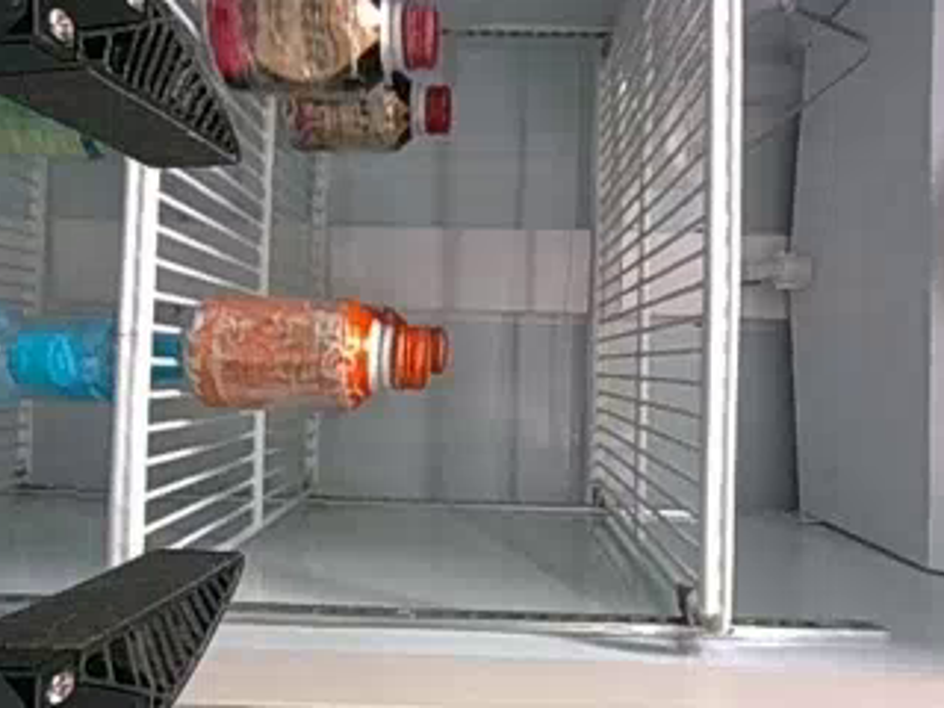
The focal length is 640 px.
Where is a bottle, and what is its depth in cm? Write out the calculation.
Position in the image: (293, 45)
Edges: (210, 45), (438, 45)
Size in the image = 438 - 210 = 228 px
Actual size ≈ 12.8 cm
Depth = focal length * actual size / size in the image = 640 * 12.8 / 228 = 35.9 cm
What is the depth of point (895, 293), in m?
0.478
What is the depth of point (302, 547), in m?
0.468
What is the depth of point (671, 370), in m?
0.643
